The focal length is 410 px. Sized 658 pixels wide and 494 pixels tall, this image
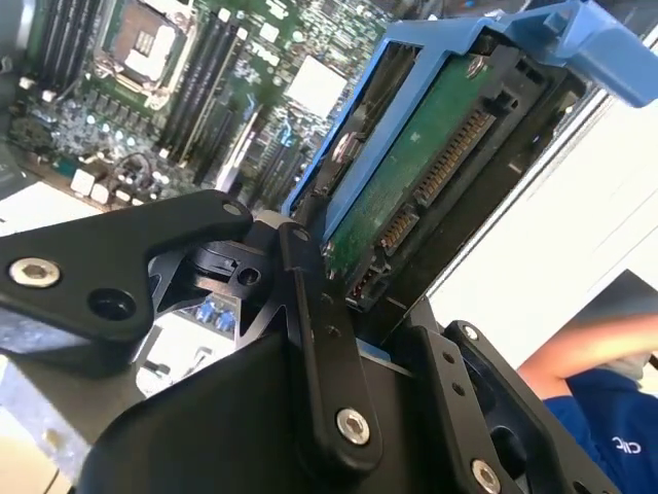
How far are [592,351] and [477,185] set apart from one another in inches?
31.01

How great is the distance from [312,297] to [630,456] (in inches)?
34.15

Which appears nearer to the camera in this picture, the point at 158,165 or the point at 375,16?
the point at 375,16

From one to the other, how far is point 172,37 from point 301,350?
15.37 inches

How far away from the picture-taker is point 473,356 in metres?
0.11

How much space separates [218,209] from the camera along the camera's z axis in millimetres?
101

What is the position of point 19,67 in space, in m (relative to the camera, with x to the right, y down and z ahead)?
(-0.292, -0.172, 0.378)

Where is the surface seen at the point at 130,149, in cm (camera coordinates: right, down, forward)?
(-20.8, -10.5, 41.9)

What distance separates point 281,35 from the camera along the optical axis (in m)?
0.37

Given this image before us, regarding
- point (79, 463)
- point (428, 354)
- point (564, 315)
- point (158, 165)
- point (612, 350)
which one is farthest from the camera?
point (612, 350)

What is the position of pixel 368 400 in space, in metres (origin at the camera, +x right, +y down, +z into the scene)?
(0.007, 0.026, 0.069)

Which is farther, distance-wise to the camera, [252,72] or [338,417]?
[252,72]

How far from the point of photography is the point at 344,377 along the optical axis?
0.07 meters

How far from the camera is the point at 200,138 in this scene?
0.41 meters

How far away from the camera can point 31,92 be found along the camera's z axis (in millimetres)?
386

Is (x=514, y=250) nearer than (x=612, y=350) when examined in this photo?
Yes

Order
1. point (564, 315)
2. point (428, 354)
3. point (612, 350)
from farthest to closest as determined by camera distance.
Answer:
point (612, 350)
point (564, 315)
point (428, 354)

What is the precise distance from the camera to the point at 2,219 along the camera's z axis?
322 millimetres

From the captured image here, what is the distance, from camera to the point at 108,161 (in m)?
0.42

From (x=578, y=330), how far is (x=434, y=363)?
2.588 ft

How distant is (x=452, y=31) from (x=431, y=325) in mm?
80

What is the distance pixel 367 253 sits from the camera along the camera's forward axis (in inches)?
4.19
